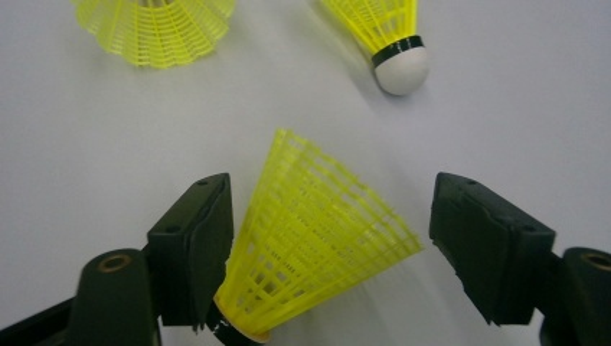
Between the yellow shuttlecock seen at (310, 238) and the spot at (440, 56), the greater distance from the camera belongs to the spot at (440, 56).
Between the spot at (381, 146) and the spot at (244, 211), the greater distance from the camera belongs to the spot at (381, 146).
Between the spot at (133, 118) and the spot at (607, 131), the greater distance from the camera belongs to the spot at (607, 131).
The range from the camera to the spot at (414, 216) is 14.8 centimeters.
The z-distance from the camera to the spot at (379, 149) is 15.8 centimeters.
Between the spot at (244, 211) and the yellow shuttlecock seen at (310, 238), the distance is 4.9 centimeters.
